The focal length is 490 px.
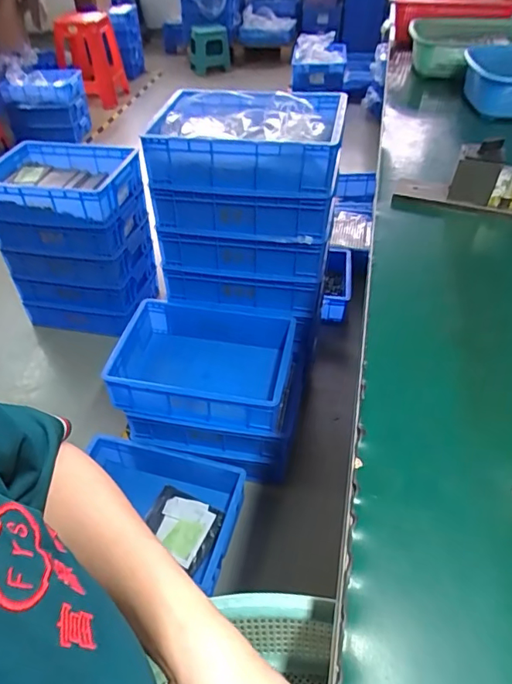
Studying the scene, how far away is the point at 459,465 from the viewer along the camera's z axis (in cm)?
41.6

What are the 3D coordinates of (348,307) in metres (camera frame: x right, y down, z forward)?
(0.302, -0.110, 1.671)

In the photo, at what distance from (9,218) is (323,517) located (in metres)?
1.181

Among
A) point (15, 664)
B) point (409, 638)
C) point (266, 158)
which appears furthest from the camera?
point (266, 158)

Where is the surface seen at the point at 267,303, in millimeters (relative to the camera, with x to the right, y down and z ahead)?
(27, -92, 1234)

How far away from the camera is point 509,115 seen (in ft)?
3.247

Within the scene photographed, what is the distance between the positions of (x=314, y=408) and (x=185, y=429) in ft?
1.508

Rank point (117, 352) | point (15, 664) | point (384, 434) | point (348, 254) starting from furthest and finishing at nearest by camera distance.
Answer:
point (348, 254), point (117, 352), point (384, 434), point (15, 664)

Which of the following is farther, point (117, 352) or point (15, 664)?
point (117, 352)

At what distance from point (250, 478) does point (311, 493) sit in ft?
0.518

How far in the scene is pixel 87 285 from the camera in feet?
4.976

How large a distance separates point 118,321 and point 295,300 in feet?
2.163

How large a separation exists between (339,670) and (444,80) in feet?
3.752

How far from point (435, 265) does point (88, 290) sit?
45.77 inches

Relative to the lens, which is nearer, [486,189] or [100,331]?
[486,189]

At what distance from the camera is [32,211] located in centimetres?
138.5

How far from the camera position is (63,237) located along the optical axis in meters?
1.419

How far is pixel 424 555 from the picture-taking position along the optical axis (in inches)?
13.96

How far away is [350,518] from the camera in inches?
14.64

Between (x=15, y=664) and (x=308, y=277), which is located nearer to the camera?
(x=15, y=664)

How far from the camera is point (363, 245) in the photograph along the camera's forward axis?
187.8 cm

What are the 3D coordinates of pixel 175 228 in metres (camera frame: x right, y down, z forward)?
(-0.188, -0.257, 1.152)

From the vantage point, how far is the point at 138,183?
155.8 cm
